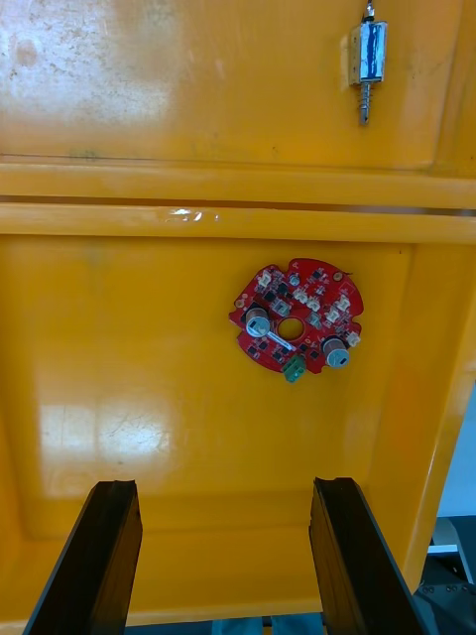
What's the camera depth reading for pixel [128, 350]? Roughly 28.5 cm.
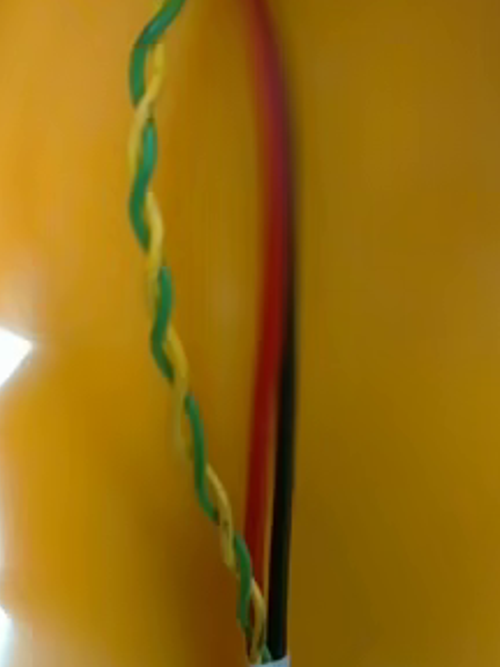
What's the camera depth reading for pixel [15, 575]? Roughly 9.5 cm.
